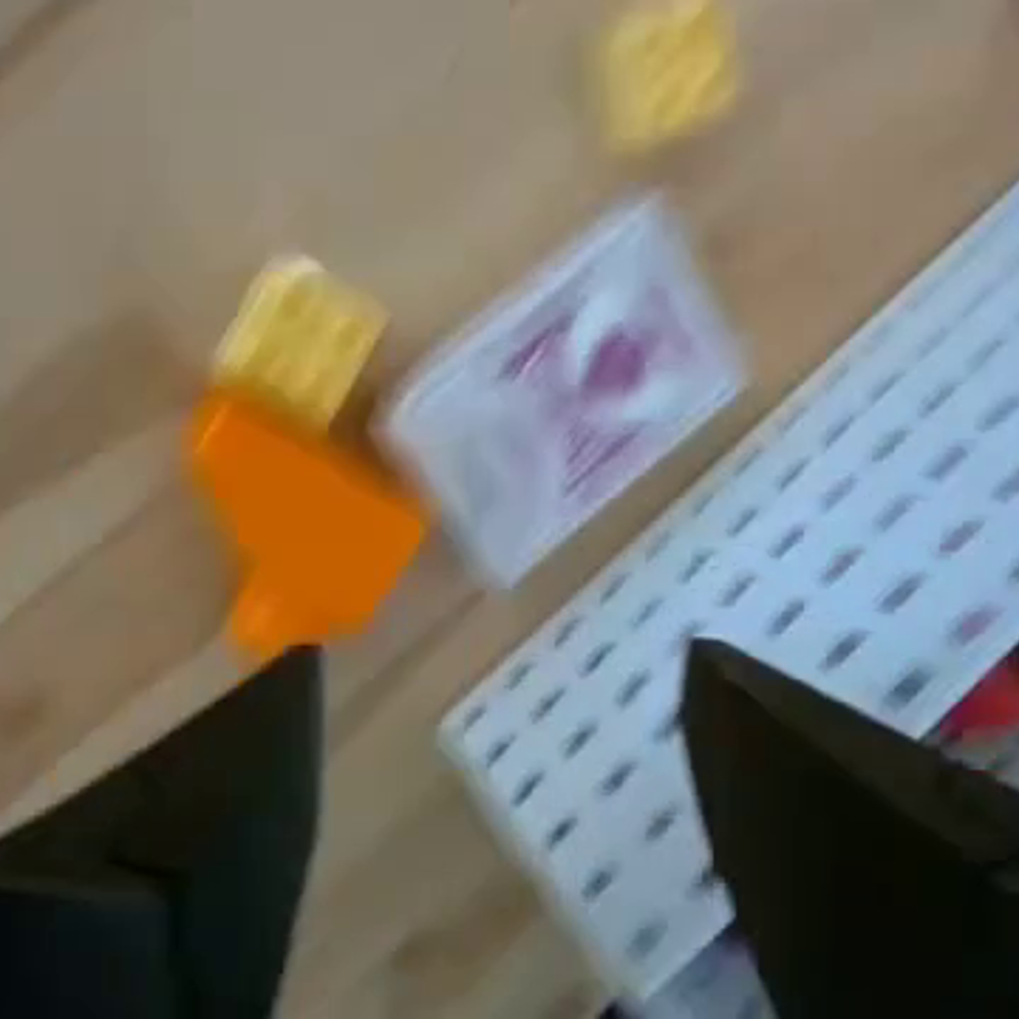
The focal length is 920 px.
(1) From this photo, how wide is the yellow block located at (x=301, y=324), in metres?
Solution: 0.035
(2) how far away is the orange block located at (x=301, y=525) from the playing card located at (x=559, y=420)
Report lengths in metres.
Solution: 0.080
(3) What's the depth of the yellow block located at (x=301, y=324) in this frame, in metres?
Solution: 0.226
(4) how far away is the playing card from the camera in this shot
Report lengths in metres.
Solution: 0.259
(5) Need depth of the orange block located at (x=301, y=525) from the camera. Report lengths in metres.
Solution: 0.230
